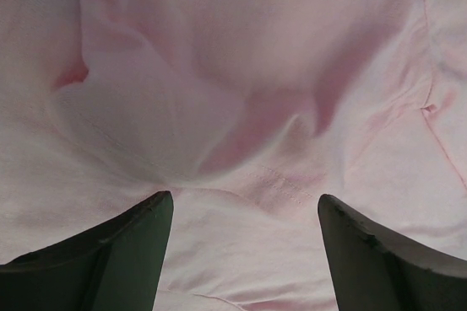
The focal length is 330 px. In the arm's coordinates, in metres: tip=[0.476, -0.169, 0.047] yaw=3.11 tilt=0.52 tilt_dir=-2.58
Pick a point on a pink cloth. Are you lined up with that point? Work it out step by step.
Pink cloth: pixel (252, 84)
Spot straight below the gripper: (221, 165)
Offset right in the picture ≈ 0.017 m
Offset up in the picture ≈ 0.042 m
Picture right, in the arm's axes = (cos(yaw), sin(yaw)) = (cos(3.11), sin(3.11)) = (-1.000, 0.032)
Picture up, in the arm's axes = (-sin(yaw), cos(yaw)) = (-0.032, -1.000)
Move = offset right · picture right + offset up · picture up = 0.017 · (-1.000, 0.032) + 0.042 · (-0.032, -1.000) = (-0.018, -0.041) m
Goal = tip + move = (0.476, -0.169) + (-0.018, -0.041) = (0.458, -0.210) m
Distance to move = √((-0.018)² + (-0.041)²) = 0.045 m
Lined up (within 0.02 m)? 0.045 ≥ 0.02, so no
